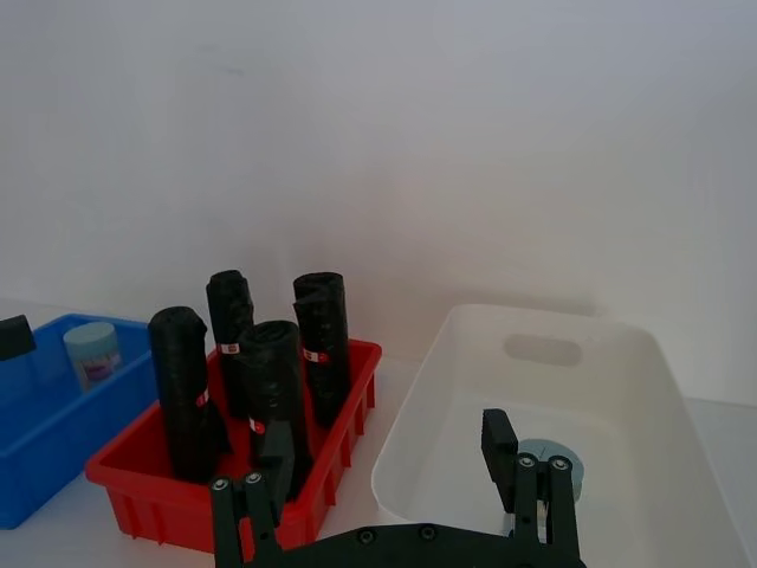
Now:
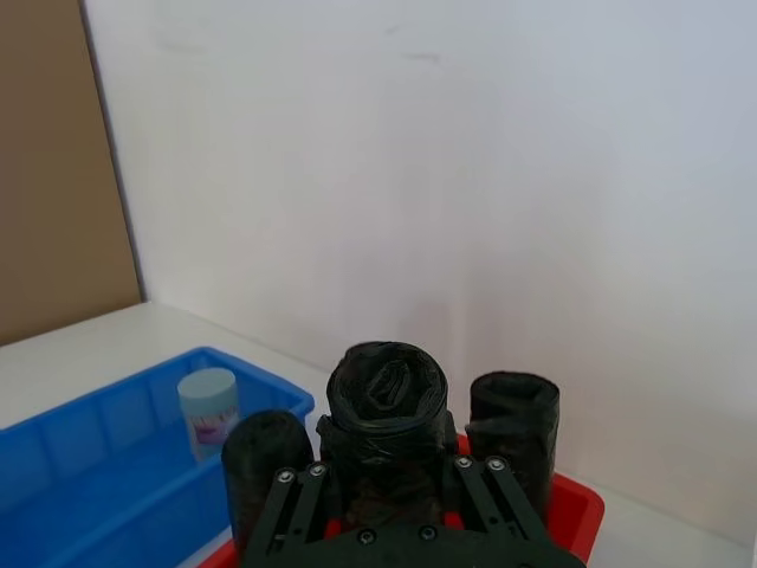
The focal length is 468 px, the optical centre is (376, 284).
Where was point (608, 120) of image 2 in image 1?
[359, 120]
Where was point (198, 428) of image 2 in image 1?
[87, 368]
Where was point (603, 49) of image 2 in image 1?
[350, 77]
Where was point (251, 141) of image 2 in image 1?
[86, 134]
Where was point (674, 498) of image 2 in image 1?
[428, 350]
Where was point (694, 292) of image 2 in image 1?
[418, 221]
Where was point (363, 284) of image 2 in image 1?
[206, 247]
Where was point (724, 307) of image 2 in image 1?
[433, 227]
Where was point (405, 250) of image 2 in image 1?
[237, 216]
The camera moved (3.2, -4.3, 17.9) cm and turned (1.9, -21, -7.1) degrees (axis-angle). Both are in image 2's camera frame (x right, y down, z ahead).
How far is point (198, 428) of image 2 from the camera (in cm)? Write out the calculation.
Match in image 1: (87, 368)
Lens distortion: small
With the camera's turn undone = (87, 368) rotated by (-1.9, 21, 7.1) degrees = (279, 350)
Shift in x = 279 - 198 = 81 px
Pixels from centre = 279 - 376 = -97 px
Depth = (focal length × move right - pixels from centre × move ahead) / shift = (468 × 3.2 - (-97) × 17.9) / 81 = (1497.6 - (-1736.3)) / 81 = 3233.9 / 81 = 39.9 cm
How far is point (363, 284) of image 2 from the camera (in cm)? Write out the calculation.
Match in image 1: (206, 247)
Lens distortion: small
With the camera's turn undone = (206, 247) rotated by (-1.9, 21, 7.1) degrees = (389, 255)
Shift in y = 255 - 284 = -29 px
Pixels from centre = 255 - 284 = -29 px
Depth = (focal length × move down - pixels from centre × move ahead) / shift = (468 × (-4.3) - (-29) × 17.9) / (-29) = (-2012.4 - (-519.1)) / (-29) = -1493.3 / (-29) = 51.5 cm
